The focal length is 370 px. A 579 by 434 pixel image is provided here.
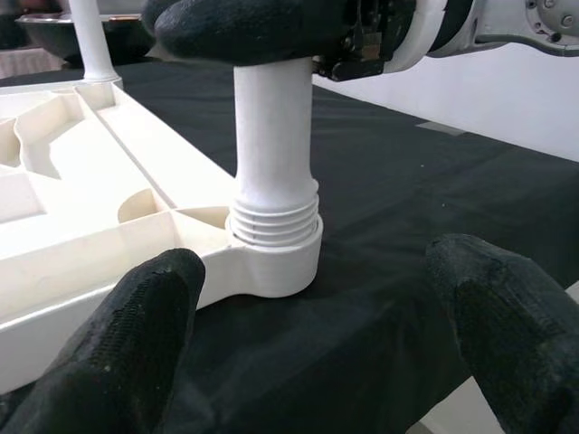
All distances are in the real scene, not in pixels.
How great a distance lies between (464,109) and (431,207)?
0.238 m

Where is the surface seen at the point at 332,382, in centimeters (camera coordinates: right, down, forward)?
(2.0, 7.9, 18.2)

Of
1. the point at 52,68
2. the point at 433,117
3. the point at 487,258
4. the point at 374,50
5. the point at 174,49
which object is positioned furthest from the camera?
the point at 52,68

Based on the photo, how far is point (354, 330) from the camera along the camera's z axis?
19.3 centimetres

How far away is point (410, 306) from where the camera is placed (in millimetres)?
210

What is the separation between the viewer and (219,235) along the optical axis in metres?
0.207

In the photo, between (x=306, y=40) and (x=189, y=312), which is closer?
(x=189, y=312)

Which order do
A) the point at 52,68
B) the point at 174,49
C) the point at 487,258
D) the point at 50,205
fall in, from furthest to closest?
1. the point at 52,68
2. the point at 50,205
3. the point at 174,49
4. the point at 487,258

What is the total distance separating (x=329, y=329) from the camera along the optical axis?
19.2 cm

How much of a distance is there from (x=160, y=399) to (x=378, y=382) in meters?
0.156

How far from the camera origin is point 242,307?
0.202 metres

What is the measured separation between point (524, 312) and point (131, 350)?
6.9 cm

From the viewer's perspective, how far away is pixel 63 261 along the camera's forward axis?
19.1 cm

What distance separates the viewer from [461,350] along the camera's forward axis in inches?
3.24

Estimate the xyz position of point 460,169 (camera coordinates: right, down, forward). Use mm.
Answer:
(171, -52, 369)

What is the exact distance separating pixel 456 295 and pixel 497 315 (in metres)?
0.012

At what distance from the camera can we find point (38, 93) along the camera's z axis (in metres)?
0.453

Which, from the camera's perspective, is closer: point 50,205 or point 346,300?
point 346,300

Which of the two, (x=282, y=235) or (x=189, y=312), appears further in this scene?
(x=282, y=235)

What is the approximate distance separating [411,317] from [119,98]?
0.453 m

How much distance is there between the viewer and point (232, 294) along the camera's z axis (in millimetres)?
203

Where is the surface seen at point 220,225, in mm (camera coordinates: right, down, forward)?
(-41, 3, 215)

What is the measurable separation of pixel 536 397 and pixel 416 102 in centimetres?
51.5
